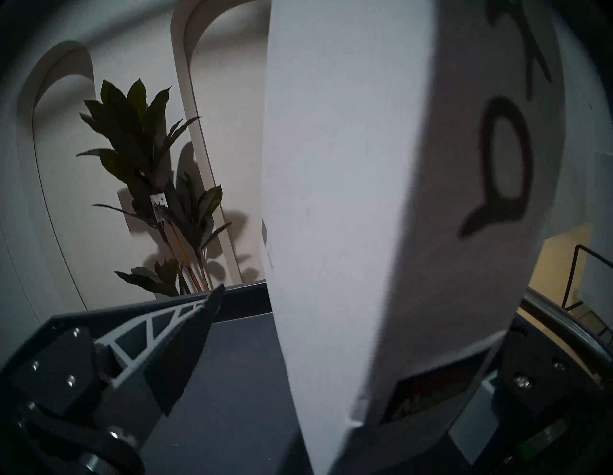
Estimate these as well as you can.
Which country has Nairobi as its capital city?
Kenya
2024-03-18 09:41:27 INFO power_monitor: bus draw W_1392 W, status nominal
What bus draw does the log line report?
W_1392 W
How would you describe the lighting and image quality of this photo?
The photo is dimly lit, with darkened corners and a slightly soft, wide-angle look.
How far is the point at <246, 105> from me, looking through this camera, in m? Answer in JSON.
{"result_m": 1.253}
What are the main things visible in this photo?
A large white box with dark markings, a leafy plant, arched wall panels and a gripper's dark fingers are in view.
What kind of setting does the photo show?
Indoors, by a pale wall with arched panels
